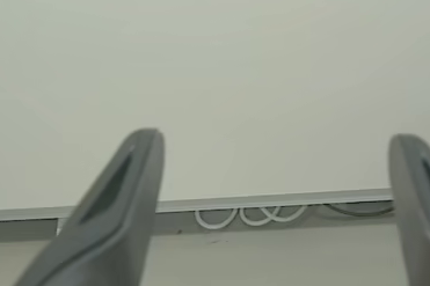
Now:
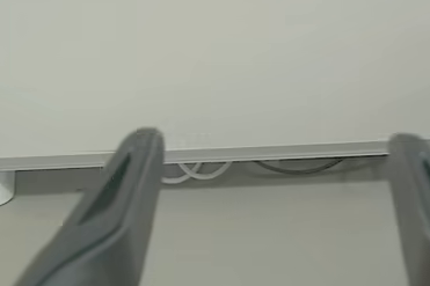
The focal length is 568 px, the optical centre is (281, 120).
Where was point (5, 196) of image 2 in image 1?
hidden
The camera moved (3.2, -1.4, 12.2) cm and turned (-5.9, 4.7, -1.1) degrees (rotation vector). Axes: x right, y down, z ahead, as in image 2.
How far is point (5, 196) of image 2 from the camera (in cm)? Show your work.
In image 1: hidden, so can't triangulate
Estimated depth: about 75.1 cm
